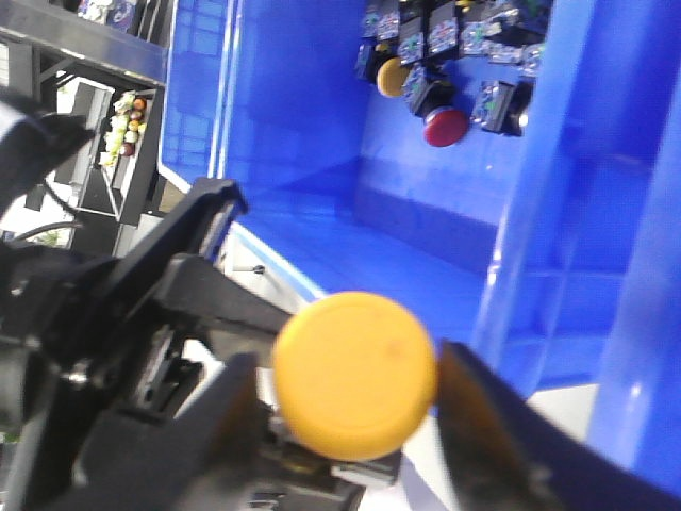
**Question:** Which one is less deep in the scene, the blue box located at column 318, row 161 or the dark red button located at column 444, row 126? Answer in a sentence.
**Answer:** In this photo, of the blue box located at column 318, row 161 and the dark red button located at column 444, row 126, the one closer to the camera is the dark red button.

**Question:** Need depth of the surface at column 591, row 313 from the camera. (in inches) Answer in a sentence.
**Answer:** Along the camera's viewing axis, the surface at column 591, row 313 is 8.4 in out.

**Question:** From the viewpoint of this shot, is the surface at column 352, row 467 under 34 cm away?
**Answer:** yes

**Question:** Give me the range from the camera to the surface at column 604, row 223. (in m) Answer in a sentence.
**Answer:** In this image, the depth of the surface at column 604, row 223 is roughly 0.202 m.

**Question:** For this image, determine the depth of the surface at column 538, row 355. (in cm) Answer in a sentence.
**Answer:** The estimated depth of the surface at column 538, row 355 from the camera is 20.7 cm.

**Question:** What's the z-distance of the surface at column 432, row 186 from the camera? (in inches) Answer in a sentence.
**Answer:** The surface at column 432, row 186 appears at a camera distance of 19.2 in.

